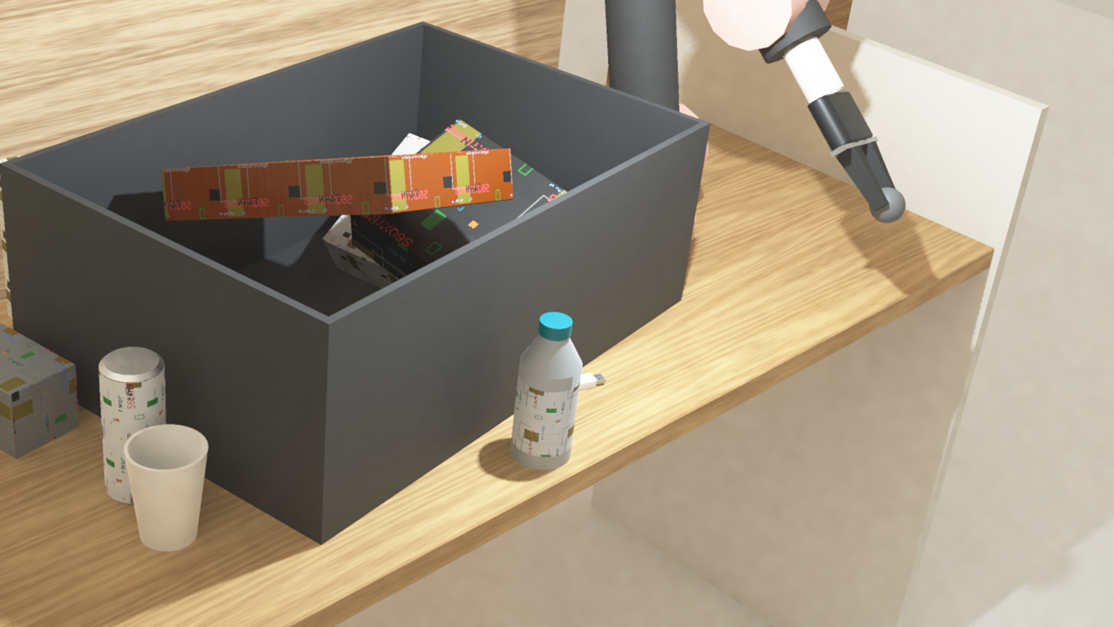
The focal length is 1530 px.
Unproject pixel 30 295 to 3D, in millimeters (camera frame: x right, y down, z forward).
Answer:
(-492, -17, 1432)

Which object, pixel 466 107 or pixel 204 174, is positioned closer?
pixel 204 174

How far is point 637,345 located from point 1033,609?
122.8 centimetres

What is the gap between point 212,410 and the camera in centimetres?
133.1

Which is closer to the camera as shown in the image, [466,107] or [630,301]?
[630,301]

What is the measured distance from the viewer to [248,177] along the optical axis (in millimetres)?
1424

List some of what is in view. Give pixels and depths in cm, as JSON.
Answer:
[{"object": "bottle", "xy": [547, 396], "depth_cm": 139.8}, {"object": "ball", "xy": [890, 208], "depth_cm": 168.3}]

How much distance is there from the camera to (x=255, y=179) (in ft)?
4.658

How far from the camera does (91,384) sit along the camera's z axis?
4.682 ft

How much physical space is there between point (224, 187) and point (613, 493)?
1.319 metres

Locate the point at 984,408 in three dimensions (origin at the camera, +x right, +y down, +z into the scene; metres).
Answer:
(0.863, 0.192, 3.090)

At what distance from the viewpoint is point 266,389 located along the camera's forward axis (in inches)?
50.28

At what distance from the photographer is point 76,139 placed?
1444 millimetres

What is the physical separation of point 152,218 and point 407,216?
0.847 ft

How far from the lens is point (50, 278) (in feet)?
4.602

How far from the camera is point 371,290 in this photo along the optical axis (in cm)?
169.3

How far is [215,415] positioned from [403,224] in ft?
1.074

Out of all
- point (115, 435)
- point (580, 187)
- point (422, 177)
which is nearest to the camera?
point (115, 435)
